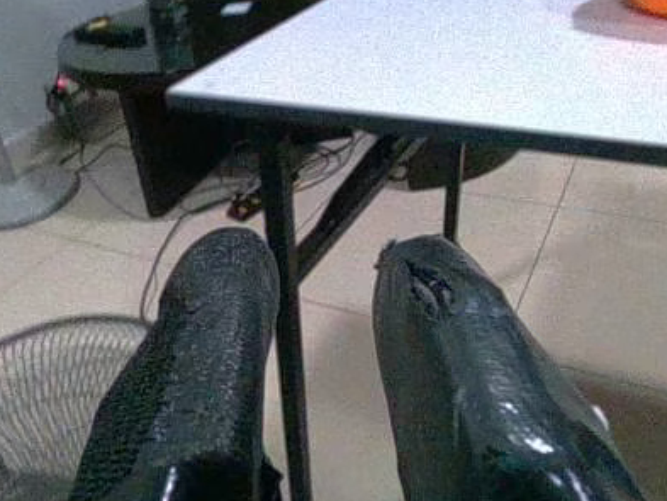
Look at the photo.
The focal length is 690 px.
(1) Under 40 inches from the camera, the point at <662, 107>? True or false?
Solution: true
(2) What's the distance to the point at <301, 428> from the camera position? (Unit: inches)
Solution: Its depth is about 31.2 inches.
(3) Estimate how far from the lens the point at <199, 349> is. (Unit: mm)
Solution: Maybe 67 millimetres.
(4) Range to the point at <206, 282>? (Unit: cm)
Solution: The camera is 7.8 centimetres from the point at <206, 282>.
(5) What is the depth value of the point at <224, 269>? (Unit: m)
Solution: Around 0.081 metres.
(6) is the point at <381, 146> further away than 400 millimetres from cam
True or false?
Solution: true
